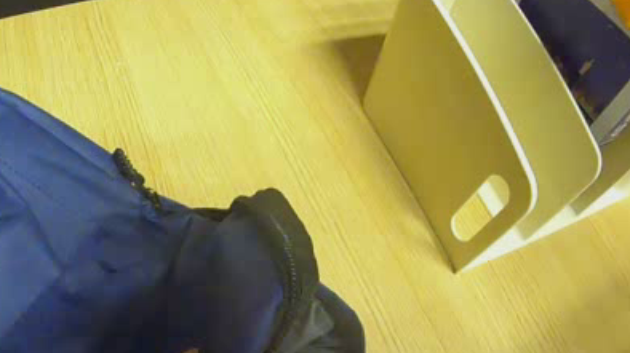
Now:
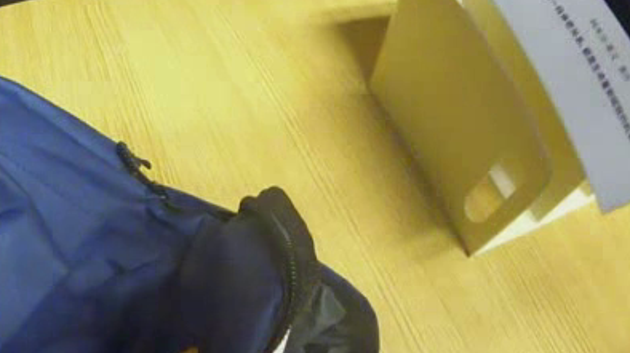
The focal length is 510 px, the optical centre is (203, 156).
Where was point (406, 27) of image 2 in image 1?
[401, 46]
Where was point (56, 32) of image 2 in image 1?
[58, 45]
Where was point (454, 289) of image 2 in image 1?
[440, 304]
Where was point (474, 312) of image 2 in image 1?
[458, 326]
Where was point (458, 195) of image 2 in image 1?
[446, 213]
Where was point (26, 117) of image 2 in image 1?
[26, 128]
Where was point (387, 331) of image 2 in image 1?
[373, 344]
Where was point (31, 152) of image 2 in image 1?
[30, 163]
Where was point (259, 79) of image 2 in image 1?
[255, 94]
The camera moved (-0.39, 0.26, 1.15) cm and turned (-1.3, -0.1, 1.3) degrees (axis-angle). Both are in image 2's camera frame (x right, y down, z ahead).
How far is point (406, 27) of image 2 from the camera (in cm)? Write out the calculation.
Match in image 1: (401, 46)
Lens distortion: too large to triangulate
Estimated depth: about 38.6 cm
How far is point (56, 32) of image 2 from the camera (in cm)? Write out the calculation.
Match in image 1: (58, 45)
Lens distortion: too large to triangulate
Estimated depth: about 50.6 cm
